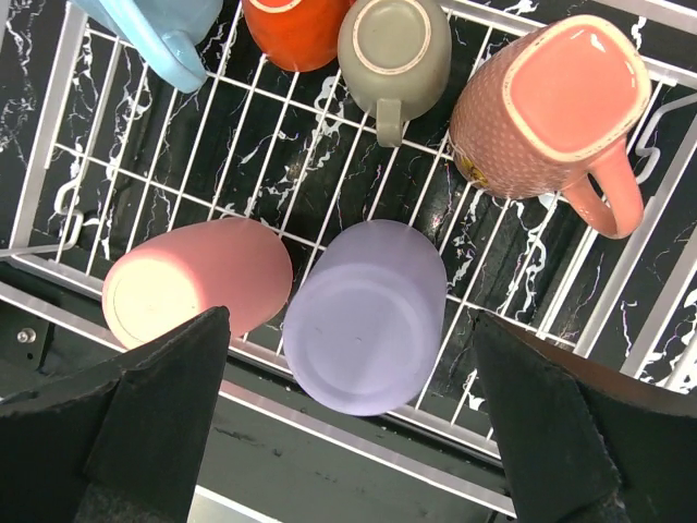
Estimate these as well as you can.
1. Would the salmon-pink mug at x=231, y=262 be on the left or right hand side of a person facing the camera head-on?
right
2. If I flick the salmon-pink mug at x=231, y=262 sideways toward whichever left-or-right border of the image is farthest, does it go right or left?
right
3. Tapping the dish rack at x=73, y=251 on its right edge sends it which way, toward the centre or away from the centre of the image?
away from the centre
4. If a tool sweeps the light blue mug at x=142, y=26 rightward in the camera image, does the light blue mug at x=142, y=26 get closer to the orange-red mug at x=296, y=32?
yes
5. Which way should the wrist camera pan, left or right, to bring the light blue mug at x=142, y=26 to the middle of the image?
left
